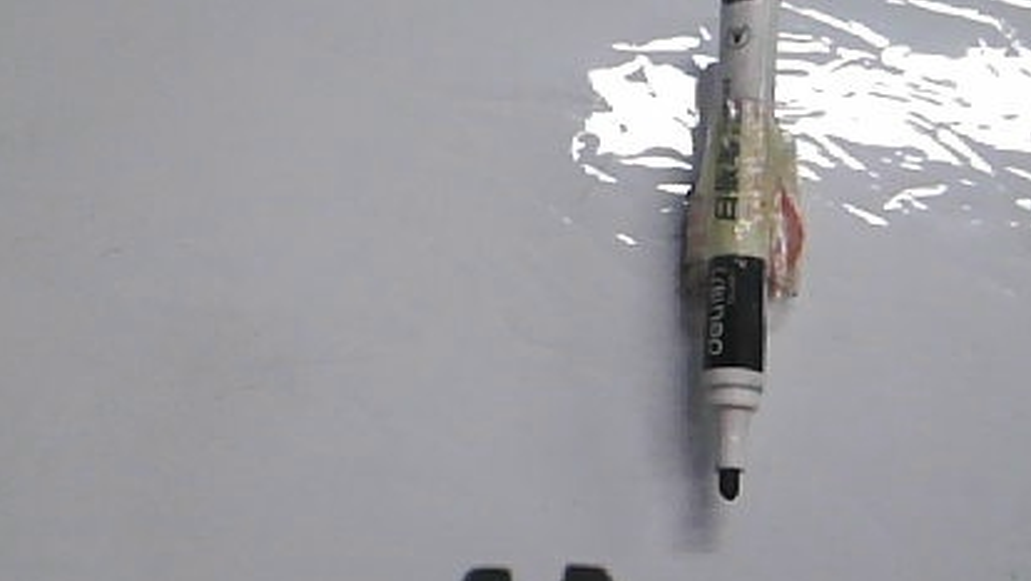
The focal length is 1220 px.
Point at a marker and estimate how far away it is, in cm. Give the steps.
Pixel: (745, 150)
Edge pixels: (696, 225), (772, 234)
Apparent span = sqrt((772 - 696)^2 + (234 - 225)^2) = 77 px
Actual span: about 1.9 cm
Depth = focal length * actual span / apparent span = 1220 * 1.9 / 77 = 30.1 cm
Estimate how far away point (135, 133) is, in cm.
32.7
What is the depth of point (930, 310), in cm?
31.7
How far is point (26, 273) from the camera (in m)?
0.313
